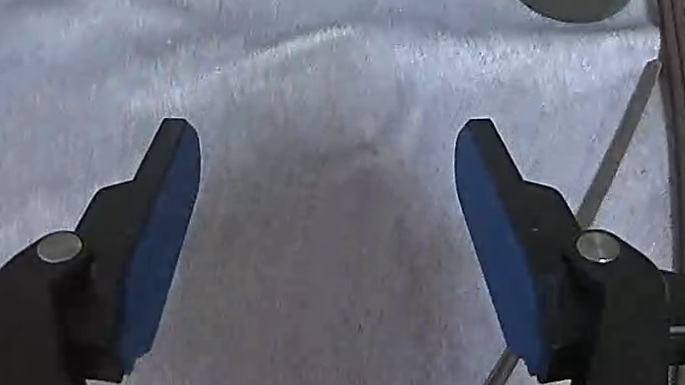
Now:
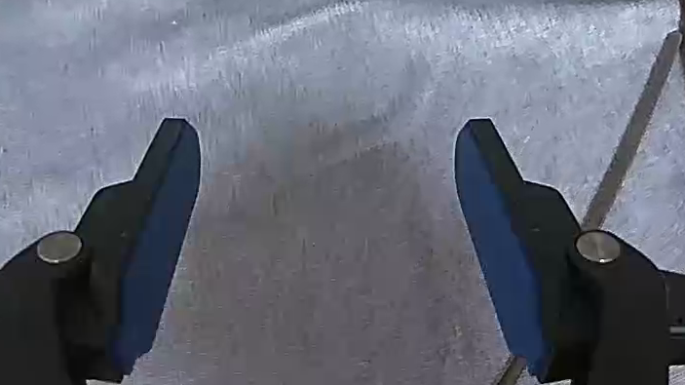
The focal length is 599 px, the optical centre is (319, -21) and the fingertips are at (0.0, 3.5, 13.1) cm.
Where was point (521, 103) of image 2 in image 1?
[507, 127]
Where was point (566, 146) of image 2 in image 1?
[548, 169]
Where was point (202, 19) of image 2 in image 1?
[196, 38]
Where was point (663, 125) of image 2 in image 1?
[641, 149]
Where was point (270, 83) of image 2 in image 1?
[263, 103]
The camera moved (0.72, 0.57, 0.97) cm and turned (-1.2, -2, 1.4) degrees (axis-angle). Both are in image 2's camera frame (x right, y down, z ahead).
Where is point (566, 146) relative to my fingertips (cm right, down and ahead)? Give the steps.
Same point in image 1: (548, 169)
Lens distortion: too large to triangulate
Estimated depth ≈ 22.6 cm
Right of the camera ≈ 10.2 cm
Down from the camera ≈ 6.9 cm
From the fingertips = (right, down, depth) - fingertips = (10.2, 6.9, 22.6) - (0.0, 3.5, 13.1) = (10.2, 3.4, 9.5) cm
Would closing now pinch that exact spot? no
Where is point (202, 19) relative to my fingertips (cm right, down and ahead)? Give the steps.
Same point in image 1: (196, 38)
Lens distortion: small
Corrected for the turn = (196, 38) rotated by (1.2, 2, -1.4) degrees = (219, 28)
Parallax in x = 219 - 202 = 17 px
Pixels from centre = 219 - 319 = -100 px
Depth = (focal length × move right - pixels from centre × move ahead) / parallax = (599 × 0.72 - (-100) × 0.97) / 17 = (431.28 - (-97)) / 17 = 528.28 / 17 = 31.1 cm
Right of the camera = (x - centre x) × depth / focal length = (202 - 319) × 31.1 / 599 = -6.1 cm
Down from the camera = (y - centre y) × depth / focal length = (19 - (-21)) × 31.1 / 599 = 2.1 cm
From the fingertips = (right, down, depth) - fingertips = (-6.1, 2.1, 31.1) - (0.0, 3.5, 13.1) = (-6.1, -1.4, 18.0) cm
Would closing now pinch that exact spot? no
